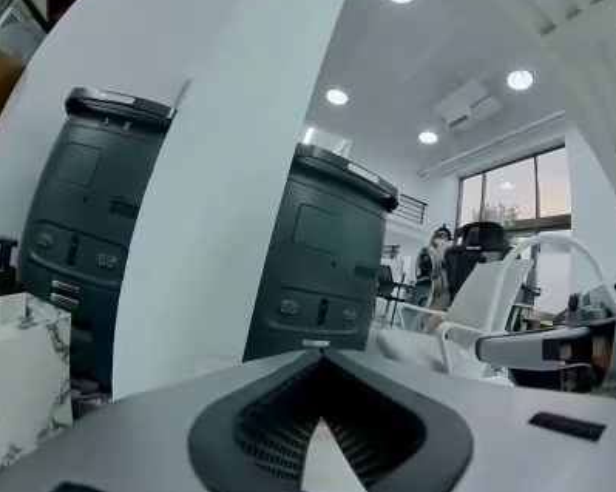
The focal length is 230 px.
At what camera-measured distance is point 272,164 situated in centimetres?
36.4

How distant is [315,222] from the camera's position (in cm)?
71.6

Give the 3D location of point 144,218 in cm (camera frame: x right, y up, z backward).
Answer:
(-24.6, 3.9, -31.1)

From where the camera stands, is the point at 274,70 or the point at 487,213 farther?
the point at 487,213

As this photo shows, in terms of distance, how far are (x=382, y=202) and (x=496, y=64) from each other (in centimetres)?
557.6

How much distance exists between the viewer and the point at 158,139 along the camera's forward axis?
0.628 meters

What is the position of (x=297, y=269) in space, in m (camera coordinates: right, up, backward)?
(-0.032, -0.069, -0.691)

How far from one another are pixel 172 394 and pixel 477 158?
7769 mm

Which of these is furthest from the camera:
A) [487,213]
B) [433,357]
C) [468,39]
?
[487,213]

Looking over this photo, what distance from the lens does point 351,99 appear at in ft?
17.735

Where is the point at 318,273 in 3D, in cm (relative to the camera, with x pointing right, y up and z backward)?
(3.3, -8.7, -72.2)

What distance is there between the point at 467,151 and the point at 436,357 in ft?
22.524

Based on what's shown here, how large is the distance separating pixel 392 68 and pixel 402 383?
603.5cm

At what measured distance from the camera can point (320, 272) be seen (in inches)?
28.47

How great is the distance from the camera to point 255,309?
64.2 cm

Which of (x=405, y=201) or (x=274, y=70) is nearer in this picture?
(x=274, y=70)

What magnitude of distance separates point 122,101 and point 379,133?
6.794 metres

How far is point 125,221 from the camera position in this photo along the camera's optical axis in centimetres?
59.6

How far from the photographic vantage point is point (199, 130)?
0.330 metres

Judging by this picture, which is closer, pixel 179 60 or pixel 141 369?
pixel 141 369

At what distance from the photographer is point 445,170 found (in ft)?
21.013

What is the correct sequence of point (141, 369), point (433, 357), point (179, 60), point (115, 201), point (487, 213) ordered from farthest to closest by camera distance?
point (487, 213) > point (179, 60) > point (433, 357) > point (115, 201) > point (141, 369)

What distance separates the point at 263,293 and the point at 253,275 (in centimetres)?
31.1
